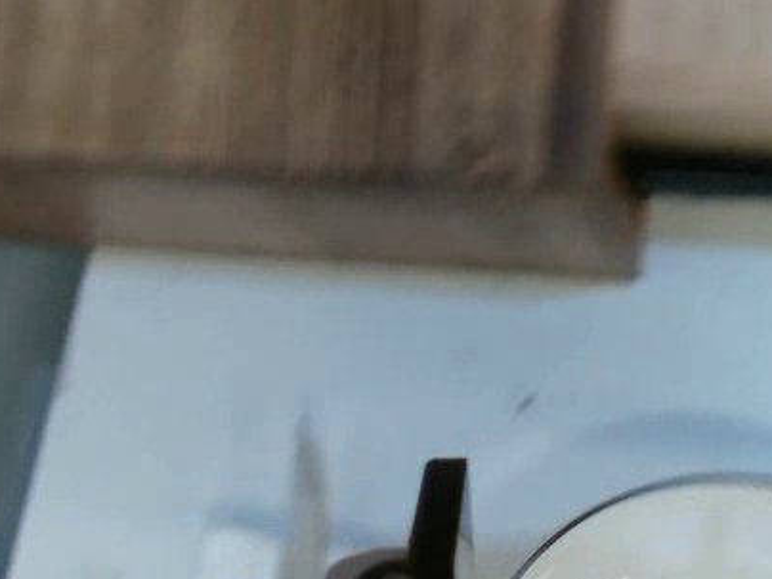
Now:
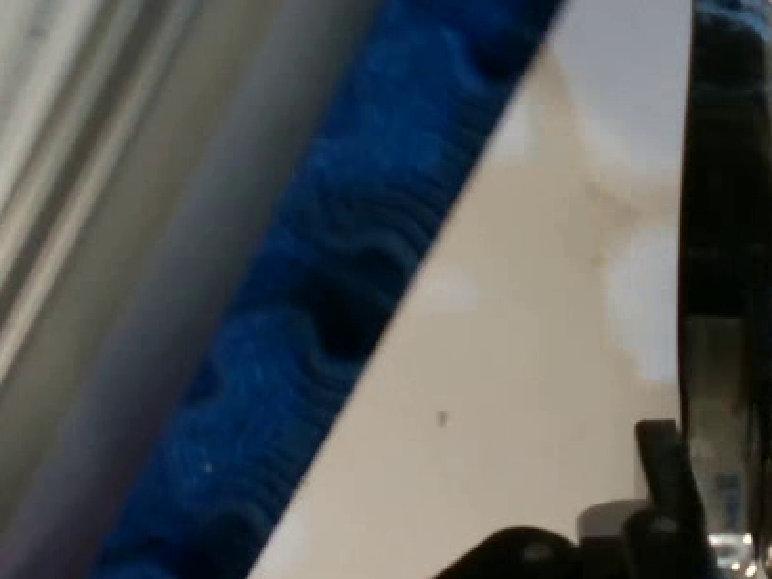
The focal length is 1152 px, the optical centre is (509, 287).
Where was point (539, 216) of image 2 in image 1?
out of view
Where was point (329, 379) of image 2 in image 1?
out of view
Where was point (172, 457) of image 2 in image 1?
out of view
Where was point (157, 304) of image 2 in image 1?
out of view
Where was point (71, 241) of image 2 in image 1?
out of view
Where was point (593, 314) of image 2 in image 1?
out of view
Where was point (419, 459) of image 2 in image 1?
out of view
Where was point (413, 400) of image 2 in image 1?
out of view
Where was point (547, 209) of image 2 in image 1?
out of view
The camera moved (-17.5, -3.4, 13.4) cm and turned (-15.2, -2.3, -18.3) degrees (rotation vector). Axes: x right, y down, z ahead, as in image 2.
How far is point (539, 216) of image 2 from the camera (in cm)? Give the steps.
Same point in image 1: out of view, so can't triangulate
Estimated depth ~ 32.2 cm
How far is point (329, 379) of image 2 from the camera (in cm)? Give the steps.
Same point in image 1: out of view, so can't triangulate
Estimated depth ~ 54.6 cm
